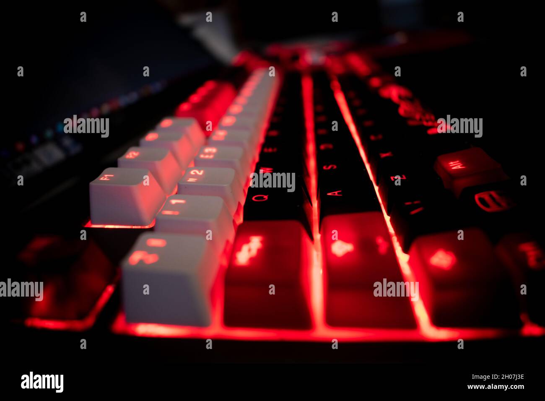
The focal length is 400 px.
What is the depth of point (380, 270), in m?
0.078
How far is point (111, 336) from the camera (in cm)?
7.9
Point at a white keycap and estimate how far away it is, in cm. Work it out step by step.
Position in the image: (169, 279)
Endpoints: (126, 318), (210, 242)
Span in pixels = sqrt((210 - 126)^2 + (318 - 242)^2) = 113 px
Real span ≈ 2.2 cm
Depth = focal length * real span / span in pixels = 400 * 2.2 / 113 = 7.8 cm
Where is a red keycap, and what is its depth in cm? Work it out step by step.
Position in the image: (362, 272)
Endpoints: (343, 215), (379, 326)
Span in pixels = sqrt((379 - 343)^2 + (326 - 215)^2) = 117 px
Real span ≈ 2.3 cm
Depth = focal length * real span / span in pixels = 400 * 2.3 / 117 = 7.9 cm
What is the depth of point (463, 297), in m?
0.073
